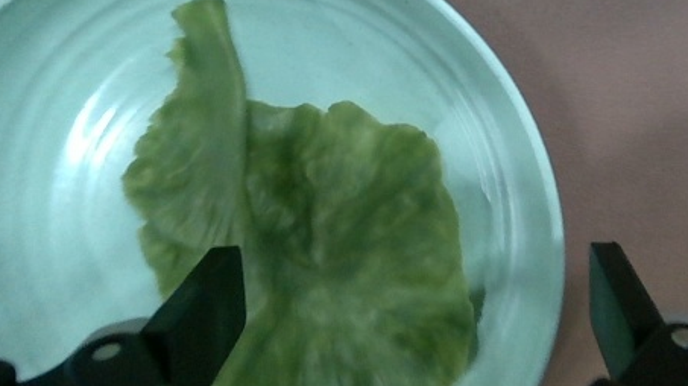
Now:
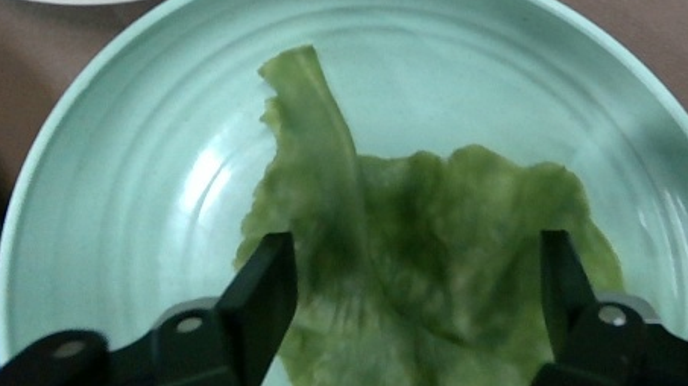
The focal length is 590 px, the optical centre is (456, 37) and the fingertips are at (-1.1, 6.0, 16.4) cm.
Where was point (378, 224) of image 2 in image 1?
[258, 162]
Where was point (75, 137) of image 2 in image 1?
out of view
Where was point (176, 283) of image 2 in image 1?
[68, 195]
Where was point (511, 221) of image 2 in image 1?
[369, 170]
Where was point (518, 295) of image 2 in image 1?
[370, 238]
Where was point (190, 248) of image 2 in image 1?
[86, 165]
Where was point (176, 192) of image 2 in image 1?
[81, 111]
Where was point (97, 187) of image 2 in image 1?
[6, 97]
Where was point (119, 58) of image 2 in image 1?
out of view
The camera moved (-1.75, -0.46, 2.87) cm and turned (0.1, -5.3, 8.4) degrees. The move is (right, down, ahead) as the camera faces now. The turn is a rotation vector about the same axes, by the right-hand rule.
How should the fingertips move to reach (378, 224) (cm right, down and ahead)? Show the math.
Same point in image 1: (258, 162)
Lens distortion: small
With the camera's turn undone = (258, 162) rotated by (-0.1, 5.3, -8.4) degrees = (337, 183)
Shift in x = 337 − 378 = -41 px
Pixels from centre = 337 − 456 = -119 px
Depth = (focal length × move right − pixels from centre × move ahead) ÷ shift = (590 × (-1.75) − (-119) × 2.87) ÷ (-41) = (-1032.5 − (-341.53)) ÷ (-41) = -690.97 ÷ (-41) = 16.9 cm
Right of the camera = (x − centre x) × depth ÷ focal length = (378 − 456) × 16.9 ÷ 590 = -2.2 cm
Down from the camera = (y − centre y) × depth ÷ focal length = (224 − 37) × 16.9 ÷ 590 = 5.4 cm
Offset = (right, down, depth) − fingertips = (-2.2, 5.4, 16.9) − (-1.1, 6.0, 16.4) = (-1.1, -0.6, 0.5) cm
Between the fingers? yes
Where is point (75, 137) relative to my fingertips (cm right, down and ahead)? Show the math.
Same point in image 1: out of view, so can't triangulate
Estimated depth ≈ 15.5 cm
Right of the camera = (x − centre x) × depth ÷ focal length = (75 − 456) × 15.5 ÷ 590 = -10.0 cm
Down from the camera = (y − centre y) × depth ÷ focal length = (137 − 37) × 15.5 ÷ 590 = 2.6 cm
Offset = (right, down, depth) − fingertips = (-10.0, 2.6, 15.5) − (-1.1, 6.0, 16.4) = (-8.9, -3.4, -0.9) cm
Between the fingers? no
